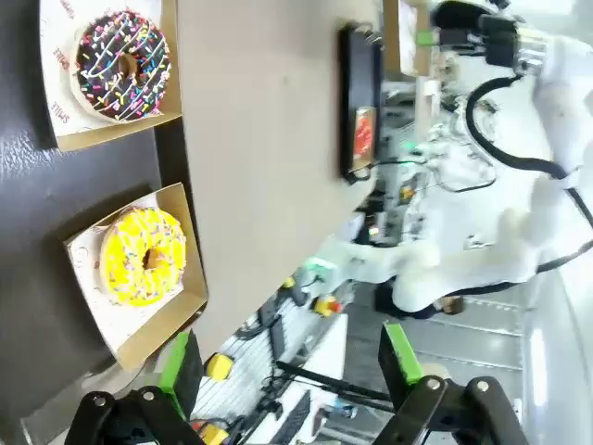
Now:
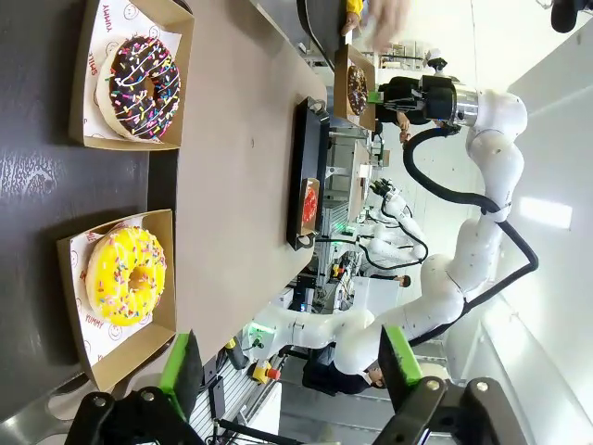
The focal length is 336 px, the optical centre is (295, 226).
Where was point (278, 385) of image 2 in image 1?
[341, 317]
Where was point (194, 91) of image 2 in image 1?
[199, 44]
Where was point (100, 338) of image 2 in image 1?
[128, 317]
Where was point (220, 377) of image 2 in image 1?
[279, 316]
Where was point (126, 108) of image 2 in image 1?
[101, 99]
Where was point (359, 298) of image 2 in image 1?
[430, 221]
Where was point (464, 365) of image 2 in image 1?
[534, 293]
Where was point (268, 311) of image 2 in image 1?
[328, 245]
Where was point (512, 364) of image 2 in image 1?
[579, 299]
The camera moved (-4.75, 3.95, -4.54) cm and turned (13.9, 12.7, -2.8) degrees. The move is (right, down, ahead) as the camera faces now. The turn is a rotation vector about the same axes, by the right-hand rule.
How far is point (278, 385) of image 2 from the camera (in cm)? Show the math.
In image 1: (341, 317)
Lens distortion: too large to triangulate
Estimated depth ~ 128.4 cm
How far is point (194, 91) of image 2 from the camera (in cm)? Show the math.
In image 1: (199, 44)
Lens distortion: too large to triangulate
Estimated depth ~ 38.2 cm
